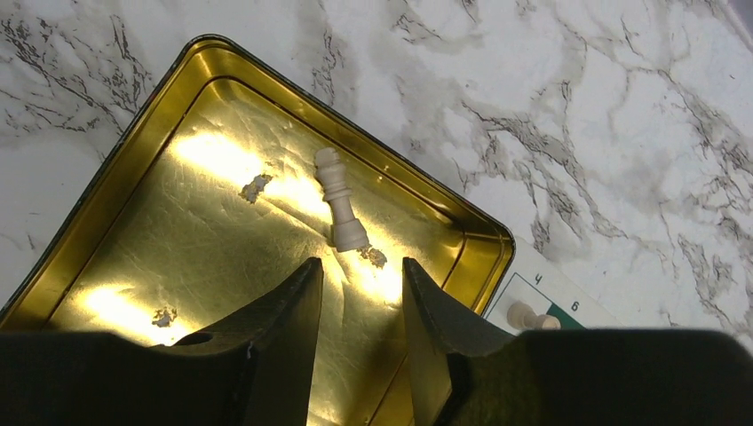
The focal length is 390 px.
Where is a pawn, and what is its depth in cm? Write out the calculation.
Location: (349, 232)
Edge pixels: (321, 149), (353, 248)
Span in pixels = √((353 − 321)² + (248 − 149)²) = 104 px
Real span ≈ 5.6 cm
Depth = focal length × real span ÷ span in pixels = 390 × 5.6 ÷ 104 = 21.0 cm
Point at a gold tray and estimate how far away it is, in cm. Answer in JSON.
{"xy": [168, 252], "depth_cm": 19.0}
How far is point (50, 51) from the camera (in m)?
0.179
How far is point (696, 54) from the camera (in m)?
0.297
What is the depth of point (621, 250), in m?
0.276
